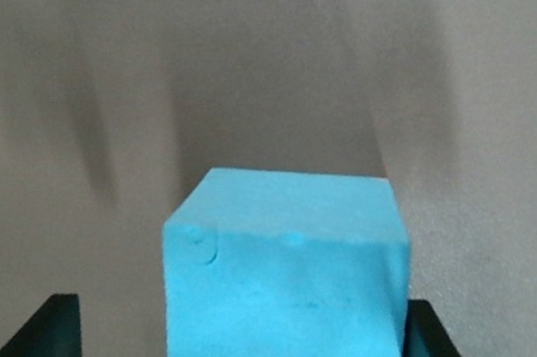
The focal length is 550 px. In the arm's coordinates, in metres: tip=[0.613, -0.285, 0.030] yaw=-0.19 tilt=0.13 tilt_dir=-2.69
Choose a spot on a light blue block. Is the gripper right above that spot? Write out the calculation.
Light blue block: at (288, 263)
Spot straight below the gripper: (241, 327)
Offset right in the image ≈ 0.016 m
Offset up in the image ≈ 0.032 m
Image right, in the arm's axes = (cos(yaw), sin(yaw)) = (cos(-0.19), sin(-0.19)) = (0.982, -0.189)
Image up, in the arm's axes = (-sin(yaw), cos(yaw)) = (0.189, 0.982)
Move = offset right × image right + offset up × image up = 0.016 × (0.982, -0.189) + 0.032 × (0.189, 0.982) = (0.022, 0.028) m
Goal = tip + move = (0.613, -0.285) + (0.022, 0.028) = (0.635, -0.257) m
Distance to move = √(0.022² + 0.028²) = 0.036 m
Lined up (within 0.02 m)? 0.036 ≥ 0.02, so no
